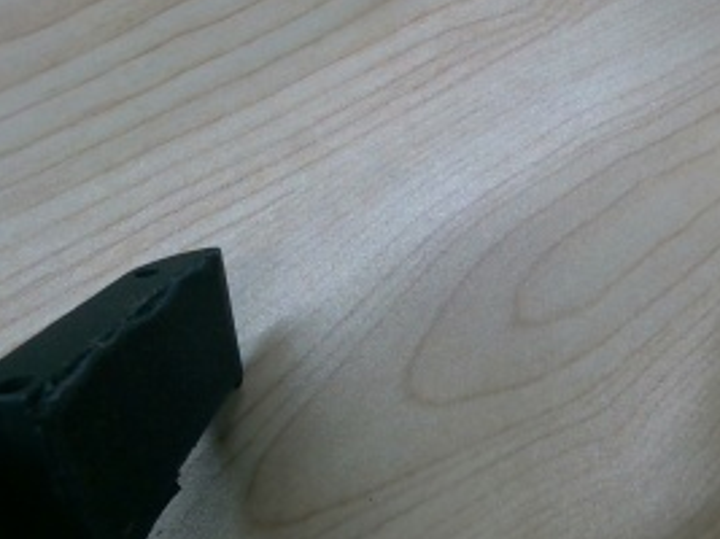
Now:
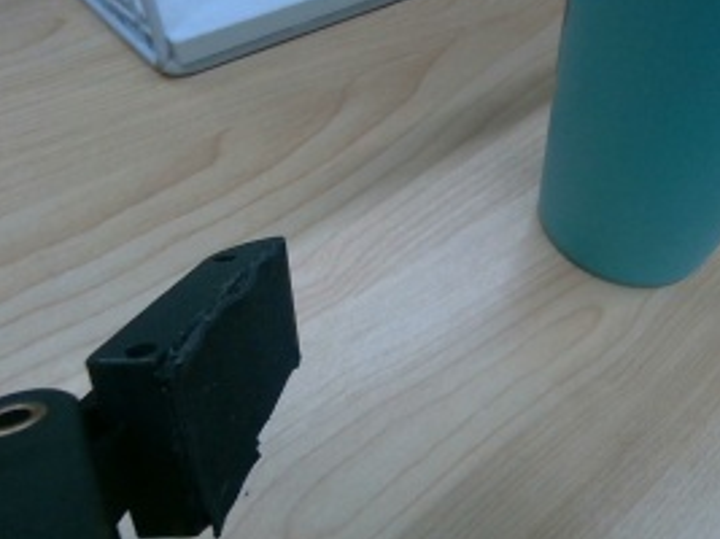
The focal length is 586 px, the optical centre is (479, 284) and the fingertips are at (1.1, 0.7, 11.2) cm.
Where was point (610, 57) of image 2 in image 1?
out of view
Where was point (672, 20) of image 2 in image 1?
out of view
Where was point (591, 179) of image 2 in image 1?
out of view
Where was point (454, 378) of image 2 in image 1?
[719, 128]
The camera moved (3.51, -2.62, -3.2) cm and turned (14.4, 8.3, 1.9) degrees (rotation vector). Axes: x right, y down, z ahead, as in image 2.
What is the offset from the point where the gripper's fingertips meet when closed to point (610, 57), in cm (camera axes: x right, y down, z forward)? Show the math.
Match in image 1: out of view, so can't triangulate
Depth by eye ≈ 13.2 cm
Right of the camera = (x - centre x) × depth / focal length = (610 - 479) × 13.2 / 586 = 3.0 cm
Down from the camera = (y - centre y) × depth / focal length = (57 - 284) × 13.2 / 586 = -5.1 cm
Offset = (right, down, depth) - fingertips = (3.0, -5.1, 13.2) - (1.1, 0.7, 11.2) = (1.9, -5.8, 2.0) cm
Between the fingers? no
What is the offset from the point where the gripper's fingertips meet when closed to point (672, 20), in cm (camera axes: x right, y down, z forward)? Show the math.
Match in image 1: out of view, so can't triangulate
Depth by eye ≈ 11.6 cm
Right of the camera = (x - centre x) × depth / focal length = (672 - 479) × 11.6 / 586 = 3.8 cm
Down from the camera = (y - centre y) × depth / focal length = (20 - 284) × 11.6 / 586 = -5.2 cm
Offset = (right, down, depth) - fingertips = (3.8, -5.2, 11.6) - (1.1, 0.7, 11.2) = (2.7, -5.9, 0.4) cm
Between the fingers? no
